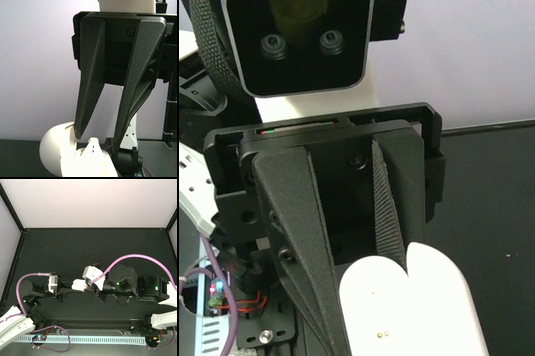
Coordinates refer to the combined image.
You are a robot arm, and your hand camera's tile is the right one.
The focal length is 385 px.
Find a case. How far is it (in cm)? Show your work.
Pixel: (450, 320)
Endpoints: (352, 355), (480, 328)
Size in pixels = sqrt((480 - 352)^2 + (355 - 328)^2) = 131 px
Actual size ≈ 4.0 cm
Depth = focal length * actual size / size in pixels = 385 * 4.0 / 131 = 11.8 cm
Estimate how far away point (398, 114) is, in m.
0.168
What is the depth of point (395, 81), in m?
0.710
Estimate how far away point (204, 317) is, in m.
0.483
